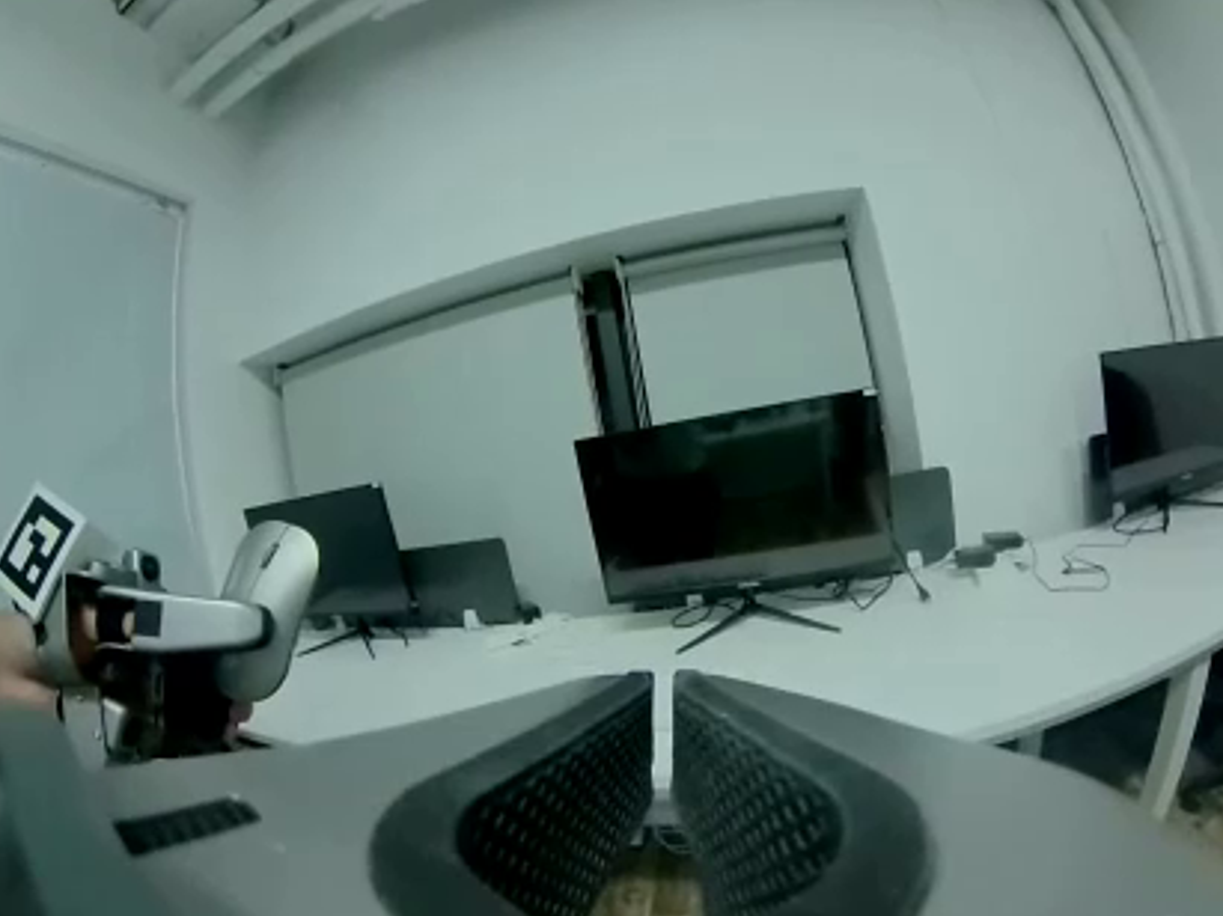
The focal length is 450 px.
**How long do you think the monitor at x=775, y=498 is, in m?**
0.602 m.

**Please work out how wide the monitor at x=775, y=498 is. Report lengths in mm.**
352 mm.

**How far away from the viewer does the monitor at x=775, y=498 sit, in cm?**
87.3 cm.

